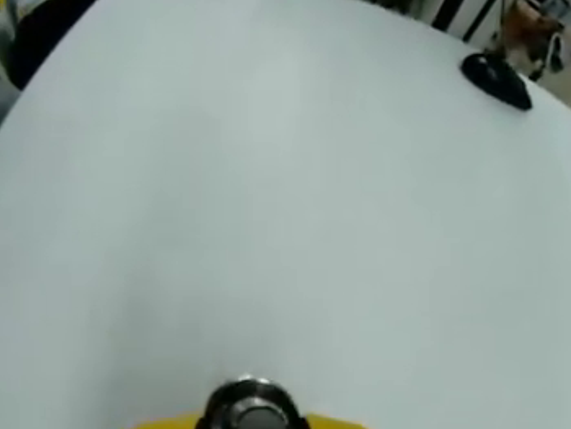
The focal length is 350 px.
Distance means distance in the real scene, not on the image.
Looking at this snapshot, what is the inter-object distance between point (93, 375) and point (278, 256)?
11.6 centimetres

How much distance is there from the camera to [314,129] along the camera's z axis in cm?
23.7

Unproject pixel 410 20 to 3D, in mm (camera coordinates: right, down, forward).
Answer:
(165, -252, 373)

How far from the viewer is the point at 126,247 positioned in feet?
0.562

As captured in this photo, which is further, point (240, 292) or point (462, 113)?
point (462, 113)

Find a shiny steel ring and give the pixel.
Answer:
(253, 423)

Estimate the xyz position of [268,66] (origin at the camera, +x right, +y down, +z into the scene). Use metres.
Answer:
(-0.011, -0.122, 0.264)

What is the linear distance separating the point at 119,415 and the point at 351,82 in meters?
0.285

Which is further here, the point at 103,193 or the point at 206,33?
the point at 206,33

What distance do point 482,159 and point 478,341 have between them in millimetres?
160

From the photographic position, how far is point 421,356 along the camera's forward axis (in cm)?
17.5

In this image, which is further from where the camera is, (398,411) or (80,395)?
(398,411)

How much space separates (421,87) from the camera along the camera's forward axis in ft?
0.973

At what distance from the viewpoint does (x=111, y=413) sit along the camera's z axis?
129mm

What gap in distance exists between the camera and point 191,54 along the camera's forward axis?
0.256 metres

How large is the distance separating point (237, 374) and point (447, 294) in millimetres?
137

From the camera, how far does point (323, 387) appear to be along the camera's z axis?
157 millimetres

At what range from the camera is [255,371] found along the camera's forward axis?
15.5cm
